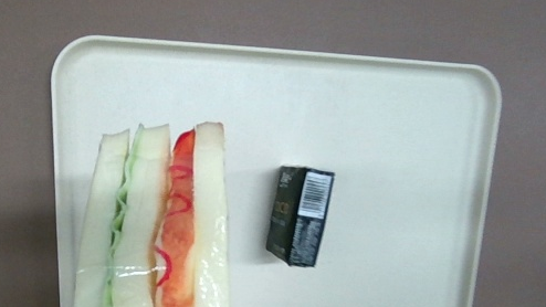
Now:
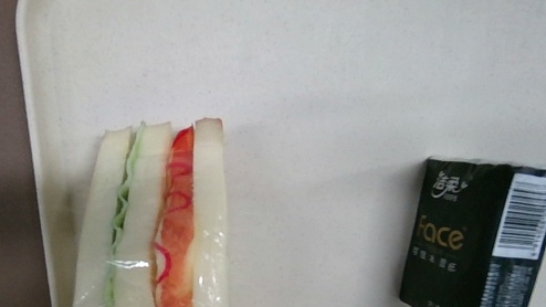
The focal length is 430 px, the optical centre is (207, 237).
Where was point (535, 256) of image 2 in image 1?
[321, 216]
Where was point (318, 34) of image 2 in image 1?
[218, 92]
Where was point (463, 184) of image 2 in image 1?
[290, 178]
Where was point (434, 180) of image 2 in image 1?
[281, 177]
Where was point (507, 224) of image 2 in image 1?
[305, 198]
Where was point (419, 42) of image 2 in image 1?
[275, 100]
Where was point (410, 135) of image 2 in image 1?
[271, 151]
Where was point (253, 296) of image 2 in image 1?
hidden
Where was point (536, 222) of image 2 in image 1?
[320, 198]
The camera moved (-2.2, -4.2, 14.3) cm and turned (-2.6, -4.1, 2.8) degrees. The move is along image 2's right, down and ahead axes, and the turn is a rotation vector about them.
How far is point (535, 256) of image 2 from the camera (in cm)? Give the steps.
Match in image 1: (321, 216)
Lens distortion: small
With the camera's turn undone = (321, 216) rotated by (2.6, 4.1, -2.8) degrees = (353, 189)
Parallax in x = 353 − 535 = -182 px
Pixels from centre = 353 − 207 = 146 px
Depth = (focal length × move right − pixels from centre × move ahead) / parallax = (430 × (-2.2) − 146 × 14.3) / (-182) = (-946 − 2087.8) / (-182) = -3033.8 / (-182) = 16.7 cm
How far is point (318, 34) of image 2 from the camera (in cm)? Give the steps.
Match in image 1: (218, 92)
Lens distortion: small
With the camera's turn undone = (218, 92) rotated by (2.6, 4.1, -2.8) degrees = (242, 68)
Parallax in x = 242 − 318 = -76 px
Pixels from centre = 242 − 207 = 35 px
Depth = (focal length × move right − pixels from centre × move ahead) / parallax = (430 × (-2.2) − 35 × 14.3) / (-76) = (-946 − 500.5) / (-76) = -1446.5 / (-76) = 19.0 cm
